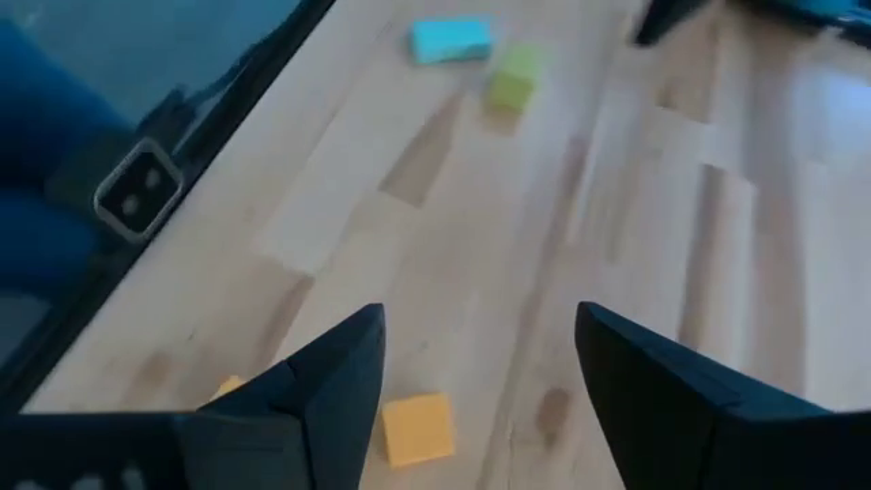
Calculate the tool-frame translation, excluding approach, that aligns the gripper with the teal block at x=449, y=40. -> left by 0.007m and up by 0.086m
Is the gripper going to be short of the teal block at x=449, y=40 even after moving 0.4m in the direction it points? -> no
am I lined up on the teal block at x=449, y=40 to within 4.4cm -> no
